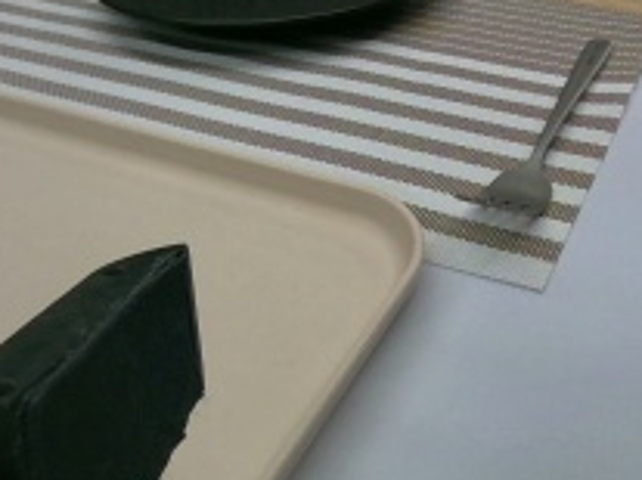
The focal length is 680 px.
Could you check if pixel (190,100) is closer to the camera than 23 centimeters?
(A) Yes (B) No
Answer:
B
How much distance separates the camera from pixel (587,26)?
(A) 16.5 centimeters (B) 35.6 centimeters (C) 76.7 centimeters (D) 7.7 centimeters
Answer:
B
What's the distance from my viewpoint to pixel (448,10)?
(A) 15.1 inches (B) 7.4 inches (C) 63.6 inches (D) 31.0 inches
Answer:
A
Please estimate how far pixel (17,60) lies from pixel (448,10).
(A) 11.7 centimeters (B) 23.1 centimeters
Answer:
B
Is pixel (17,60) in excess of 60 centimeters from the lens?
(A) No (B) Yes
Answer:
A
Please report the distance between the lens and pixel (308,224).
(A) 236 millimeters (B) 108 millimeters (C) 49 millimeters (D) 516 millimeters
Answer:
A
